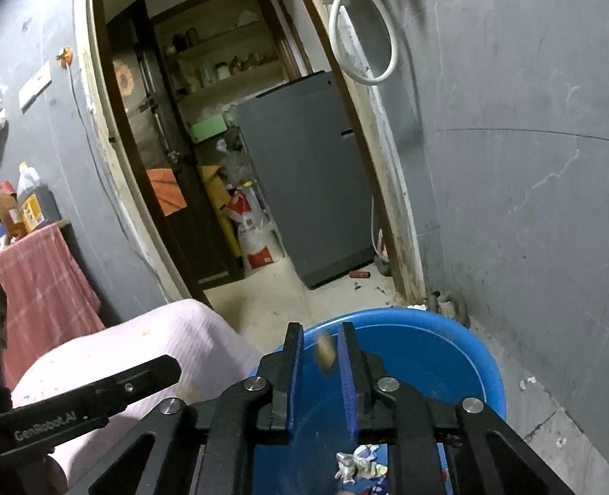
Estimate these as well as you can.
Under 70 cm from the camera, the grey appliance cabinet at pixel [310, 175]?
No
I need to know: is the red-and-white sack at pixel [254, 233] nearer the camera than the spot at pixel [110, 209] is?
No
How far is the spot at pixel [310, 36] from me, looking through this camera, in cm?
The camera is 125.5 cm from the spot at pixel [310, 36].
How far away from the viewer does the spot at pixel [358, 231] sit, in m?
Maybe 1.185 m.
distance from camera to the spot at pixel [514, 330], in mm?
The spot at pixel [514, 330] sits about 529 mm away.
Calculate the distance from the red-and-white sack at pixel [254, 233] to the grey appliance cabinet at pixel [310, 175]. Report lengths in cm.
Somewhere around 69.8 cm.
